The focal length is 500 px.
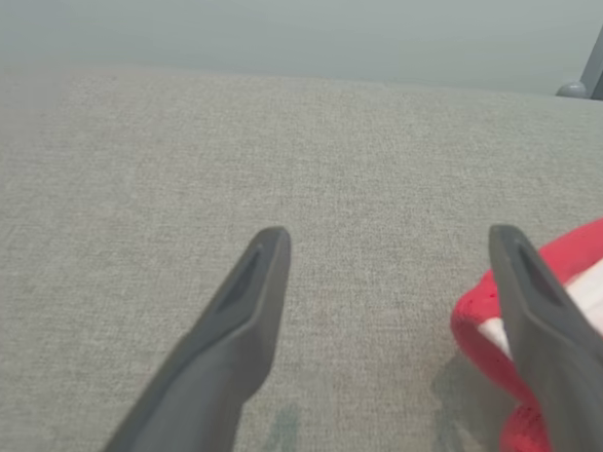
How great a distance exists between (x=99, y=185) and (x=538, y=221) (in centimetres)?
19.9

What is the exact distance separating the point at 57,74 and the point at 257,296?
0.303 meters

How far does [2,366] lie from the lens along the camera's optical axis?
6.91 inches

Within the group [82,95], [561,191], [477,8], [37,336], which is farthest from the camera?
[477,8]

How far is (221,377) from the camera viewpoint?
75mm

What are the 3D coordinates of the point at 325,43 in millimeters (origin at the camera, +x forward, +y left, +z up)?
(591, -27, 215)

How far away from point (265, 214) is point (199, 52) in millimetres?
443

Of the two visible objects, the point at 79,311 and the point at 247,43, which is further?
the point at 247,43

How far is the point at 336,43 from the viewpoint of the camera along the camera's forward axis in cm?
59.0

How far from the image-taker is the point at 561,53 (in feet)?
1.910

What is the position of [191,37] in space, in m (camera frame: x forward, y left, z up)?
(0.596, 0.123, 0.215)

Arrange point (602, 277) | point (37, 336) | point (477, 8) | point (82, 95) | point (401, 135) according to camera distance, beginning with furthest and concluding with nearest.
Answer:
point (477, 8)
point (82, 95)
point (401, 135)
point (37, 336)
point (602, 277)

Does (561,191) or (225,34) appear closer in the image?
(561,191)

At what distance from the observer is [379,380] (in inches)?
6.46

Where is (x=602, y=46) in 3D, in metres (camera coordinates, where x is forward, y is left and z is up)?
(0.576, -0.380, 0.230)

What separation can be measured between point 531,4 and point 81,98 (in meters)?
0.491

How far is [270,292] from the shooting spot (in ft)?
0.295

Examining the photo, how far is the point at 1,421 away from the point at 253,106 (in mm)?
202

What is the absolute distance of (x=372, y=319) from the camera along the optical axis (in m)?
0.181

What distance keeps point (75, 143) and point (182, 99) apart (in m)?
0.067

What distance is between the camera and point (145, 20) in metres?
0.584

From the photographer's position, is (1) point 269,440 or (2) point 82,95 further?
(2) point 82,95

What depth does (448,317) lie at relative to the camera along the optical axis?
7.11 inches
